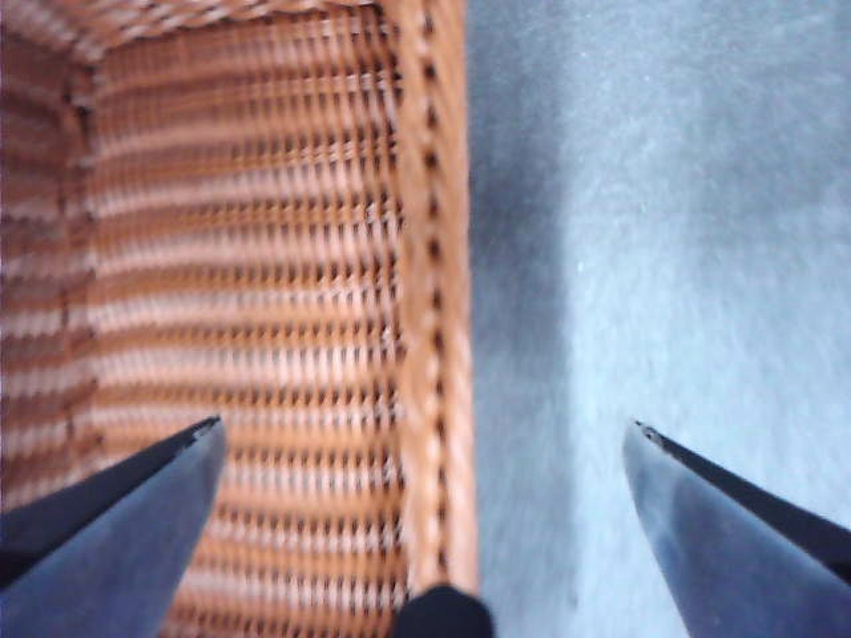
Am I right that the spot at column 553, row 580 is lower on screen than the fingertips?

yes

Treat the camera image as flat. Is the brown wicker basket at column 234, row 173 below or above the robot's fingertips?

above

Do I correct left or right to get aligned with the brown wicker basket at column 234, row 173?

left

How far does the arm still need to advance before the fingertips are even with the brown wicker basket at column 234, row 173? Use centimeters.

10.5 centimeters

